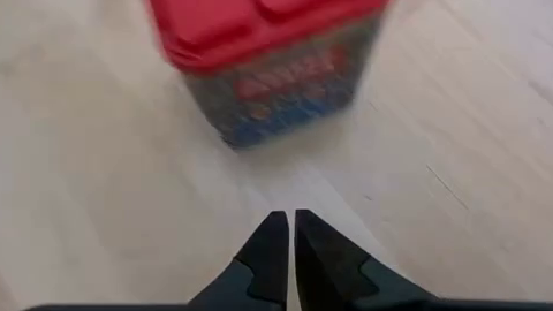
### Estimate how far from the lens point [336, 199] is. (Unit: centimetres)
15.9cm

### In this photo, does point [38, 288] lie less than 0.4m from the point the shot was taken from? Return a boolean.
True

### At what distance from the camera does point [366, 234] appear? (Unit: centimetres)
15.5cm

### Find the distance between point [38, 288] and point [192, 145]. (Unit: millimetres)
92mm

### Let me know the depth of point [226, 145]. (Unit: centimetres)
16.7cm

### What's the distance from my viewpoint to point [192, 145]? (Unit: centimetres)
16.7cm

